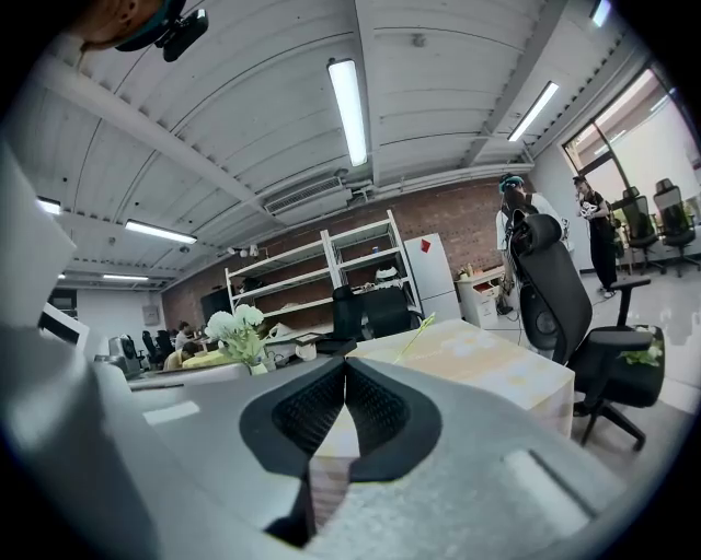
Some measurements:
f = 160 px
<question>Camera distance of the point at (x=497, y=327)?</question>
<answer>~176cm</answer>
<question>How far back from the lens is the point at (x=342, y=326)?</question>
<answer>~180cm</answer>
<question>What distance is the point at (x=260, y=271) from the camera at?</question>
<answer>~285cm</answer>
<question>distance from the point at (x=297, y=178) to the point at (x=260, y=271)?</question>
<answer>~177cm</answer>
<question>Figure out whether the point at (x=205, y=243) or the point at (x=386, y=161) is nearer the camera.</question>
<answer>The point at (x=386, y=161)</answer>
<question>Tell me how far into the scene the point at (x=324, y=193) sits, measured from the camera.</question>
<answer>~236cm</answer>
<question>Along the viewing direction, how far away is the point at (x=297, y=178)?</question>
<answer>~201cm</answer>
